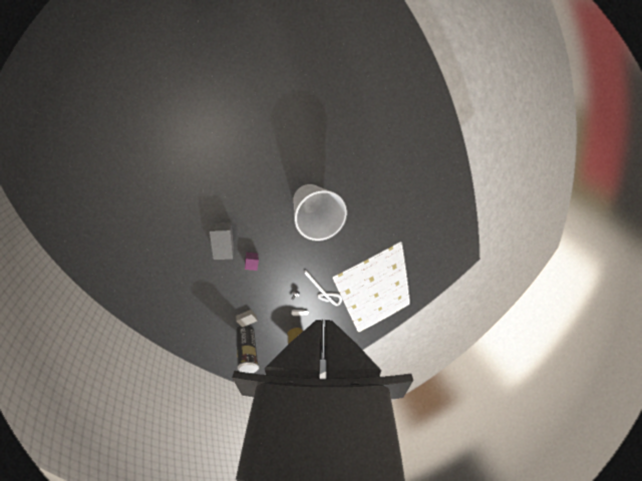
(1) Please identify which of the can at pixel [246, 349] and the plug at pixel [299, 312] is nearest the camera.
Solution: can
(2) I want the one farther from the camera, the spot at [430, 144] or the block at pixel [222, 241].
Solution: spot at [430, 144]
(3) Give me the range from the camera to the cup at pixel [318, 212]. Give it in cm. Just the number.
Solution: 46.0
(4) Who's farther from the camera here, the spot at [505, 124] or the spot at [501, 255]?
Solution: spot at [501, 255]
